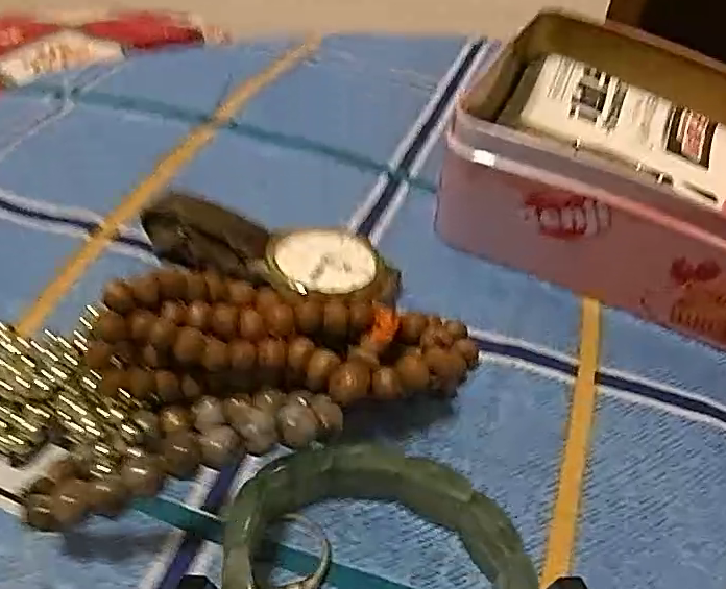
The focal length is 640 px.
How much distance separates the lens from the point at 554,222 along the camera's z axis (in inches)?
7.57

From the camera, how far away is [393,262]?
20.5 cm

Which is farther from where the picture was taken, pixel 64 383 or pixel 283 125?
pixel 283 125

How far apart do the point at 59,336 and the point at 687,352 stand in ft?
0.622

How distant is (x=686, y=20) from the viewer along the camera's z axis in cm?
237.2

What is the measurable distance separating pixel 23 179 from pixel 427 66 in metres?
0.199

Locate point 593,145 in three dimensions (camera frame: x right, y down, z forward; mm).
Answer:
(100, -69, 267)

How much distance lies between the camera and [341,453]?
139 millimetres

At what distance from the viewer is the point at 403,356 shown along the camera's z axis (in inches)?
5.97

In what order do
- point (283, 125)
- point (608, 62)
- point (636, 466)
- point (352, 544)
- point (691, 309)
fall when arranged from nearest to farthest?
point (352, 544) → point (636, 466) → point (691, 309) → point (283, 125) → point (608, 62)

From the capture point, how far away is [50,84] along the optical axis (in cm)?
26.9

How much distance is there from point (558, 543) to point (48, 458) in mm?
123

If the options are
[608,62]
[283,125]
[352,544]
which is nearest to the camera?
[352,544]

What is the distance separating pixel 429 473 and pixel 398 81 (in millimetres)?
214

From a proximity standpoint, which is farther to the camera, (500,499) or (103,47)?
(103,47)

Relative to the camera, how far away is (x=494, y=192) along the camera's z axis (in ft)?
0.641

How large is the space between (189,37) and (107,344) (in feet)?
1.328

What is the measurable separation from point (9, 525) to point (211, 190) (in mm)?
134

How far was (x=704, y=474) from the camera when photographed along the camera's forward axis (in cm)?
14.9

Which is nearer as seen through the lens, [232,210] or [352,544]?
[352,544]

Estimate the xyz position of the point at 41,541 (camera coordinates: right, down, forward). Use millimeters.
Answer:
(-72, 51, 122)

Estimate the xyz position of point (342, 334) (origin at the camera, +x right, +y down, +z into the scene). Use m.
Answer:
(-0.005, 0.009, 0.151)

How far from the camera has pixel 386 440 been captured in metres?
0.151
